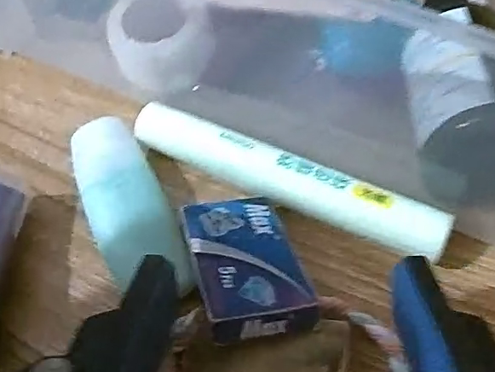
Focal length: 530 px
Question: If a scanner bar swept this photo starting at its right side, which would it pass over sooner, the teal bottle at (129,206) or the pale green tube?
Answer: the pale green tube

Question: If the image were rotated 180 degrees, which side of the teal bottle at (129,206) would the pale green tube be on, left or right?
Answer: left

